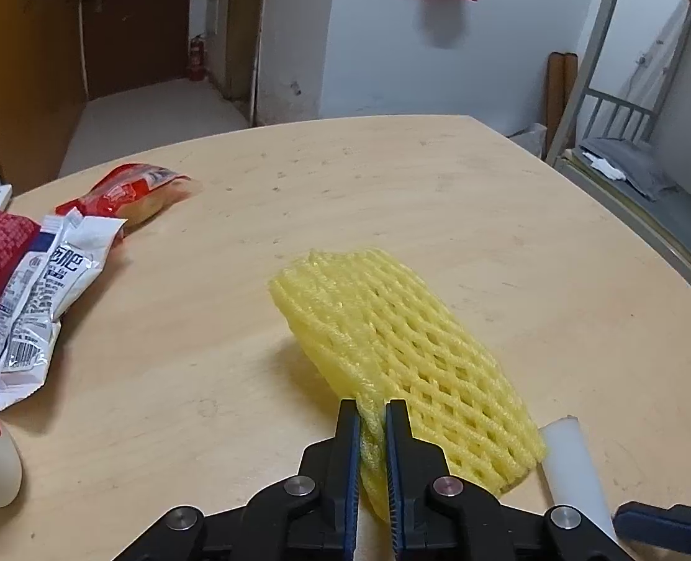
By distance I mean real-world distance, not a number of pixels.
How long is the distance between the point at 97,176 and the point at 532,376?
323 millimetres

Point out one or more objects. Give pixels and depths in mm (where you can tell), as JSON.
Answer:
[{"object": "yellow foam net sleeve", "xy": [400, 347]}, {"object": "wooden table", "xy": [524, 228], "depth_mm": 250}]

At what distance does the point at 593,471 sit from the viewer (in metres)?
0.112

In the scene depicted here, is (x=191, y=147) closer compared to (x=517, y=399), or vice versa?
(x=517, y=399)

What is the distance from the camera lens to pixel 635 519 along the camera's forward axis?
9.1 cm

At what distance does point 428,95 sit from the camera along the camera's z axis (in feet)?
5.131

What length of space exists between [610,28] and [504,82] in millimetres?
826

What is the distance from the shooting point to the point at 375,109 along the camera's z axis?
4.950ft

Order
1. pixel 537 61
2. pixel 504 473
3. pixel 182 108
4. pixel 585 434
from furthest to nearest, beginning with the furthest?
pixel 182 108 > pixel 537 61 > pixel 585 434 > pixel 504 473

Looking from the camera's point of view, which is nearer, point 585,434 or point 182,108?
point 585,434

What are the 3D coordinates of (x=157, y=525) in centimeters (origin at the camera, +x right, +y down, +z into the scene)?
(-4.0, 4.9, 6.0)

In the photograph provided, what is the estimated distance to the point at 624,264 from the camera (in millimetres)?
241

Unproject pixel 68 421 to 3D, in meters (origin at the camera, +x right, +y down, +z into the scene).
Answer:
(-0.114, 0.053, 0.117)

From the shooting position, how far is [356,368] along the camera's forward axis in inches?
4.67

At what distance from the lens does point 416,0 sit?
3.931 ft

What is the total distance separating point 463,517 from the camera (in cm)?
6.3

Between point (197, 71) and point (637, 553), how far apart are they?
12.798 feet

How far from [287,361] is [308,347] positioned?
27 mm
